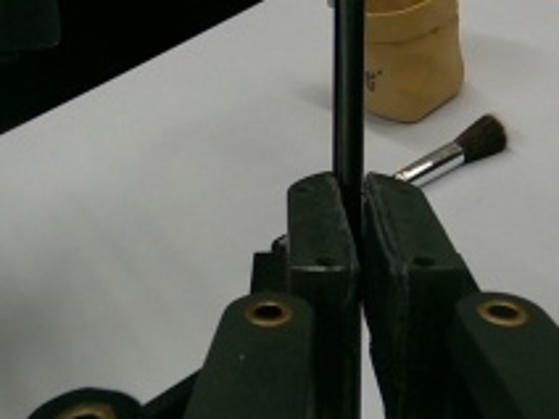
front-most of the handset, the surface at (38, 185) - Not visible
the small tan pouch distance to camera - 33.2 cm
the surface at (280, 196) z-depth - 34.3 cm
the surface at (404, 162) range from camera - 33.6 cm
